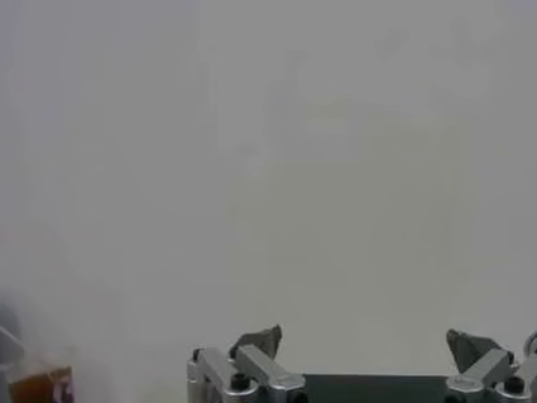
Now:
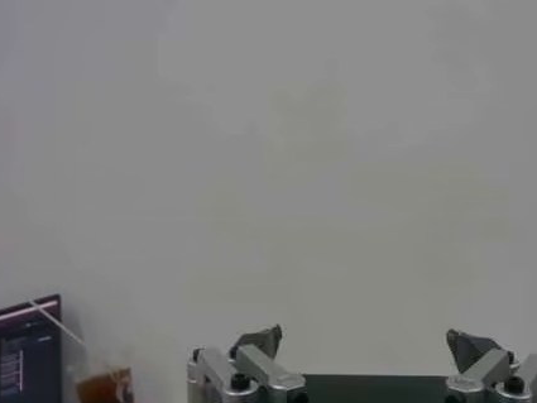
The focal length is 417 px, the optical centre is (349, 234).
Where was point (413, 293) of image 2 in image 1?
[367, 292]
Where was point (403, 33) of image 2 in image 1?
[364, 32]
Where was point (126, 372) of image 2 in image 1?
[66, 371]
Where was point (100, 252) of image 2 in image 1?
[41, 244]
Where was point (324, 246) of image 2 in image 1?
[278, 244]
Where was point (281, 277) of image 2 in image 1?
[234, 274]
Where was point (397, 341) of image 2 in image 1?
[350, 340]
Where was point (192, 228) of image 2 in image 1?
[142, 221]
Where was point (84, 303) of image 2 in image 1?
[21, 299]
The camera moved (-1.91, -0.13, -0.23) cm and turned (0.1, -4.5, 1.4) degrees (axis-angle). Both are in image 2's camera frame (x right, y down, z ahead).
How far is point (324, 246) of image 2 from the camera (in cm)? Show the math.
In image 1: (278, 244)
Lens distortion: small
Corrected for the turn = (278, 244) rotated by (-0.1, 4.5, -1.4) degrees = (312, 246)
Parallax in x = 312 - 324 = -12 px
Pixels from centre = 312 - 349 = -37 px
Depth = (focal length × move right - pixels from centre × move ahead) / parallax = (417 × (-1.91) - (-37) × (-0.23)) / (-12) = (-796.47 - 8.51) / (-12) = -804.98 / (-12) = 67.1 cm
